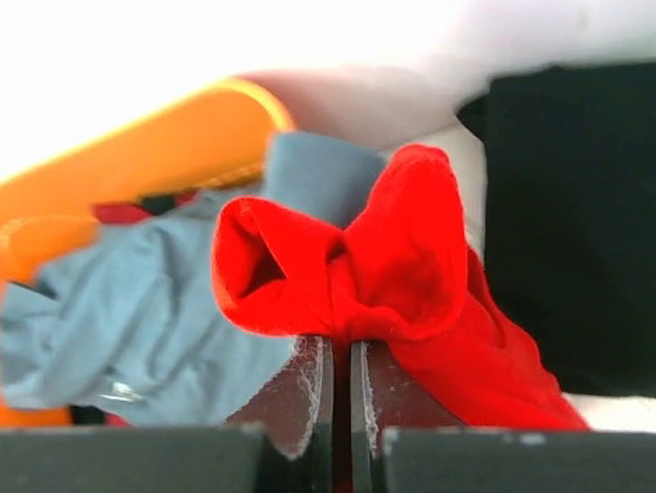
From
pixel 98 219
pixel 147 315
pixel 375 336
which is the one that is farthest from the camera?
pixel 98 219

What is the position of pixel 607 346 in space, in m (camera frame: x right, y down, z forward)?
(0.184, 0.066, 0.349)

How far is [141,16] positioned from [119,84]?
0.073 meters

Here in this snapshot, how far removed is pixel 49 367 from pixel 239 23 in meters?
0.323

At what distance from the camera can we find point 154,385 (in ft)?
1.412

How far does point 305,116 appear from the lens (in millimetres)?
441

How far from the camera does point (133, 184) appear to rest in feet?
1.644

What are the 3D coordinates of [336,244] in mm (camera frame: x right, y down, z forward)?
(2, -1, 134)

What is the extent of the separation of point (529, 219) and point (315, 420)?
1.118 ft

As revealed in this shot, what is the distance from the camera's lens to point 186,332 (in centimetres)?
42.1

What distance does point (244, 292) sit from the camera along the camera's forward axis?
0.136 meters

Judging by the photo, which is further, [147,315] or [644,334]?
[147,315]

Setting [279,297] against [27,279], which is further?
[27,279]

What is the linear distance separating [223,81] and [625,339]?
0.317m

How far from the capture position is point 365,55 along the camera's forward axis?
14.51 inches

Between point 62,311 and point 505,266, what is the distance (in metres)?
0.375

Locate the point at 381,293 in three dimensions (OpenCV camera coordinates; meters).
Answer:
(0.013, 0.011, 0.131)

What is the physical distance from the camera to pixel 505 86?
40.2cm

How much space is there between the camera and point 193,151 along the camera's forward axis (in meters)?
0.454

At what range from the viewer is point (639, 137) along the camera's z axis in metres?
0.359

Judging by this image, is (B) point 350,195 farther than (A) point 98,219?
No

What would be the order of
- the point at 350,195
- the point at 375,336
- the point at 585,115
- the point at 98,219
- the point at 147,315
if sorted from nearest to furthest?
the point at 375,336
the point at 350,195
the point at 585,115
the point at 147,315
the point at 98,219

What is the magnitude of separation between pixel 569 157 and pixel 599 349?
0.133 meters
